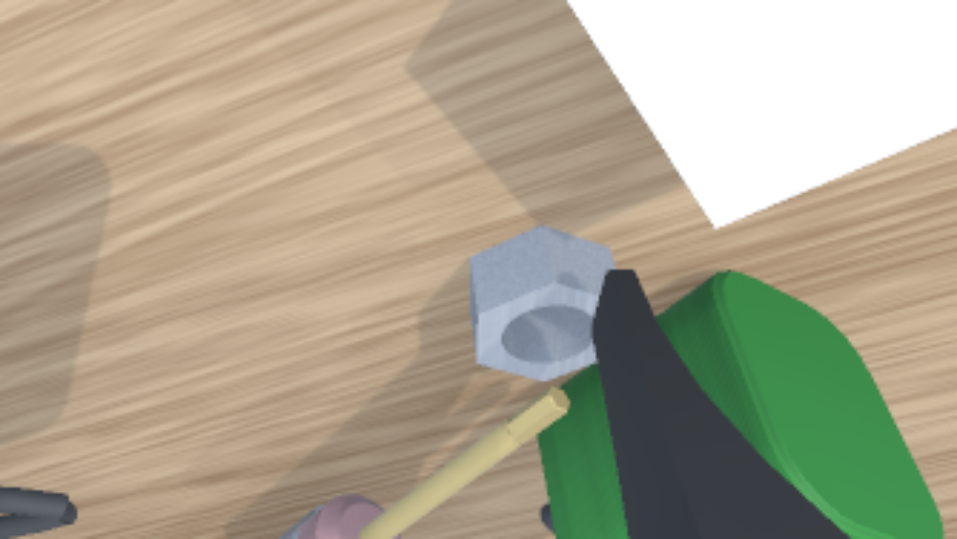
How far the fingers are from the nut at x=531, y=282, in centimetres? about 3.1 centimetres
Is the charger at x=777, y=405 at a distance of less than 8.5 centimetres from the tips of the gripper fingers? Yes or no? yes
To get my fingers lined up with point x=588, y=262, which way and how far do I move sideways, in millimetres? right: 39 millimetres
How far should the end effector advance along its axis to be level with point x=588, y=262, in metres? about 0.009 metres
